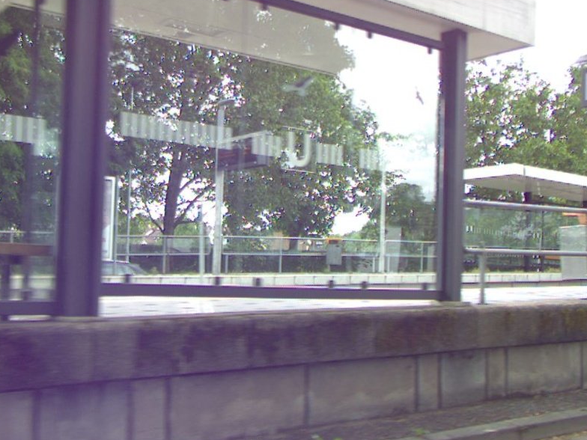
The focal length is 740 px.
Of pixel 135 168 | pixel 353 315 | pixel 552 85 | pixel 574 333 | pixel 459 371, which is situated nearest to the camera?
pixel 353 315

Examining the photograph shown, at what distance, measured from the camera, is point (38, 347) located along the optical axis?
400 centimetres

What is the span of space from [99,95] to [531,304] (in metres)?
4.56

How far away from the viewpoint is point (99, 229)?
4449 mm

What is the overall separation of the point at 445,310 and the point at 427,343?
1.05 ft

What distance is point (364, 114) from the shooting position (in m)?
53.3

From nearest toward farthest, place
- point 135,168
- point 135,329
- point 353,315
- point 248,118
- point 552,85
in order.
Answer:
point 135,329 → point 353,315 → point 248,118 → point 135,168 → point 552,85

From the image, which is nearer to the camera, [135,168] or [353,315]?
[353,315]

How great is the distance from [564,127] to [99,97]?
47110 millimetres

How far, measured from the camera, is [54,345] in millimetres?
4085

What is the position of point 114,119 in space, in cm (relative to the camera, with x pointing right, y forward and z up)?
(-114, 459, 62)

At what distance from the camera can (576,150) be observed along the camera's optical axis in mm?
46799

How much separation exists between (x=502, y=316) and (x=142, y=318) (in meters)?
3.61

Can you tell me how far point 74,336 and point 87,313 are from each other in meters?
0.24

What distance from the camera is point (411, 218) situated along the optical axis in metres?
55.0

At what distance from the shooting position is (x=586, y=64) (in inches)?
460

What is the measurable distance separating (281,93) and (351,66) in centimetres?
2522

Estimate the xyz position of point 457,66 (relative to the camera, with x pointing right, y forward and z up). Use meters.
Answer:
(1.36, 6.78, 1.26)

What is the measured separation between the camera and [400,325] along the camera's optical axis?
6.06 m

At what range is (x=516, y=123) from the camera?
45.0 m

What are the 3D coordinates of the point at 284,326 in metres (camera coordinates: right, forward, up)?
(-0.08, 5.25, -0.72)

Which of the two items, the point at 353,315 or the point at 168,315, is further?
the point at 353,315

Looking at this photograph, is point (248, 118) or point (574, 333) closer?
point (574, 333)
